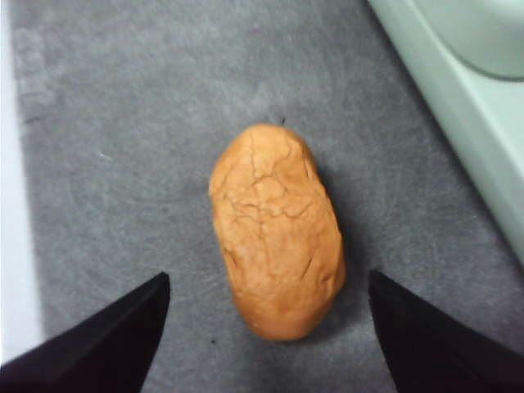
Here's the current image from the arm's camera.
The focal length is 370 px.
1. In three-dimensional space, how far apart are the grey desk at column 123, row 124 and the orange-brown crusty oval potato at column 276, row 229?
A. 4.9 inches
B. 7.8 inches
A
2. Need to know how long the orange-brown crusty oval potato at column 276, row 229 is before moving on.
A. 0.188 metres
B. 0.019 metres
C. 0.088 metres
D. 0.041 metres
C
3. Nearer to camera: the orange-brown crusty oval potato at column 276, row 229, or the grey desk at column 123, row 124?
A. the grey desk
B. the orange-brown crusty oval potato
B
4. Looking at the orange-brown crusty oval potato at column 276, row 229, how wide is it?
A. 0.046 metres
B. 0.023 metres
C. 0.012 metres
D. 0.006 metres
A
